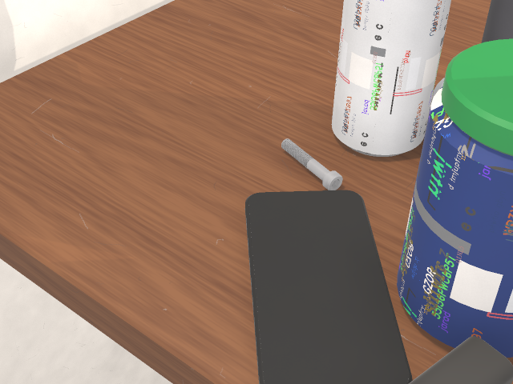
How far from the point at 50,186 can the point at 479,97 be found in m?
0.282

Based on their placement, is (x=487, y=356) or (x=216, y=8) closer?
(x=487, y=356)

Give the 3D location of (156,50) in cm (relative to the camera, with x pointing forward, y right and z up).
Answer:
(61.2, -8.3, 11.8)

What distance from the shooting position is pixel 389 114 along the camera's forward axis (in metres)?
0.473

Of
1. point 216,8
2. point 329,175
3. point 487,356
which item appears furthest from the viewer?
point 216,8

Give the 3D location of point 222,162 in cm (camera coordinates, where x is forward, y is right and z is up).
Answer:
(49.5, -2.3, 2.0)

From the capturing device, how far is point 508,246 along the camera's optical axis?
0.319 meters

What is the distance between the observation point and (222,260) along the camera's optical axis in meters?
0.422

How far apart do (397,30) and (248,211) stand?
139 millimetres

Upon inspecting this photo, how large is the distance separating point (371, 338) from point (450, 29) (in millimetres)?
373

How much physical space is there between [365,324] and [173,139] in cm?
20.7

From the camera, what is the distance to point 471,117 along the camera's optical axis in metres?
0.301

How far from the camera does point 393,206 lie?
0.462 metres

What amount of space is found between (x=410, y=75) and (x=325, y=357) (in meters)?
0.191

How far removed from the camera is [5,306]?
28.51 inches

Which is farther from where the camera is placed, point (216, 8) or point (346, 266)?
point (216, 8)

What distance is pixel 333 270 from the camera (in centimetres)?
40.6

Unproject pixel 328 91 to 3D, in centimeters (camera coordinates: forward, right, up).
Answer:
(56.6, 5.5, 7.7)

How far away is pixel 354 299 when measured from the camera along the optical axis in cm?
38.9

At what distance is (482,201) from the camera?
0.311 metres

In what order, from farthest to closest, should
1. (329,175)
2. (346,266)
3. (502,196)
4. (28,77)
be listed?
(28,77), (329,175), (346,266), (502,196)

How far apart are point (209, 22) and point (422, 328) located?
0.375 meters

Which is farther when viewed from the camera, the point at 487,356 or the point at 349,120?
the point at 349,120
